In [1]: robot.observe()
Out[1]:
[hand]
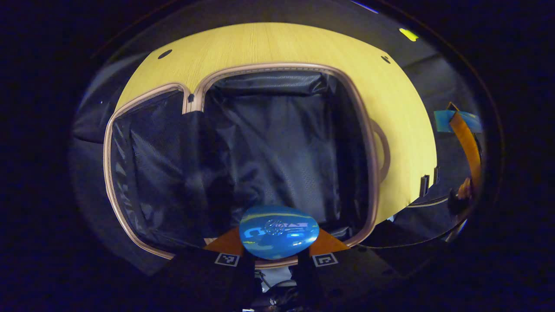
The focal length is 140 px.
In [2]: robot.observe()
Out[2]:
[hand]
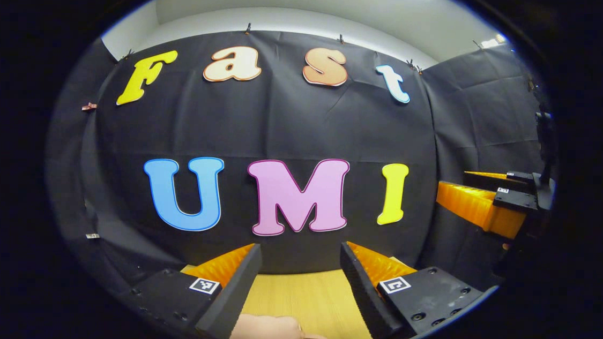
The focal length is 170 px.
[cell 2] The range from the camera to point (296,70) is 60 centimeters.
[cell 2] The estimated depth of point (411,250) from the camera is 74 centimeters.
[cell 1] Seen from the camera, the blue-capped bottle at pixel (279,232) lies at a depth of 8 centimeters.
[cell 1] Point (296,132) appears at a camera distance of 21 centimeters.
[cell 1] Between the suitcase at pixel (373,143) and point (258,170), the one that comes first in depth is the suitcase at pixel (373,143).
